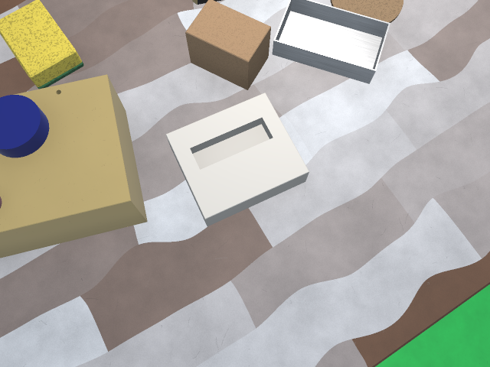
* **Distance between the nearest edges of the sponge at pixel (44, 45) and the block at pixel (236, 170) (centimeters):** 14.5
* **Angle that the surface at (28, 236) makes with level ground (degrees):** 90
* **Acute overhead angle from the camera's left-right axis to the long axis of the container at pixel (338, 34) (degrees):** 20
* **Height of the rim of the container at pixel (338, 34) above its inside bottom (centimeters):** 2.5
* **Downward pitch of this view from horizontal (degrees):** 71
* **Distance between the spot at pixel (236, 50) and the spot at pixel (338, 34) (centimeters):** 14.7
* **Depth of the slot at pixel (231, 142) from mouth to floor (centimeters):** 1.6
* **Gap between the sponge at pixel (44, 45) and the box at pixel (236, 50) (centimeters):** 12.4
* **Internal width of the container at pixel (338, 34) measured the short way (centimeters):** 6.4
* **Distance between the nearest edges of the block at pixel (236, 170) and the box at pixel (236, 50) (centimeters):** 2.6
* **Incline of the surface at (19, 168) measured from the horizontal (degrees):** 0
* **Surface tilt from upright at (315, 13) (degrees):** 1
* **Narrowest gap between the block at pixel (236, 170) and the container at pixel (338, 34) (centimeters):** 6.8
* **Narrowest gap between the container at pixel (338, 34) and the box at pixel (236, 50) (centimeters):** 0.6
